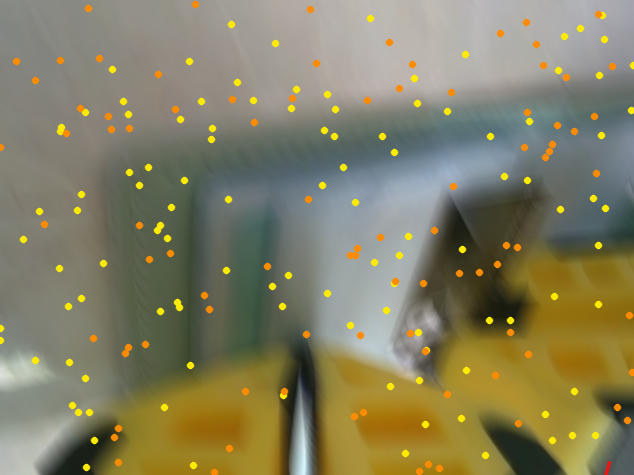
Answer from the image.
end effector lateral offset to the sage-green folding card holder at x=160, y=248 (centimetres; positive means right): -2.1
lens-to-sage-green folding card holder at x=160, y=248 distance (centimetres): 7.3
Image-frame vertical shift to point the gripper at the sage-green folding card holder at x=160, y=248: up
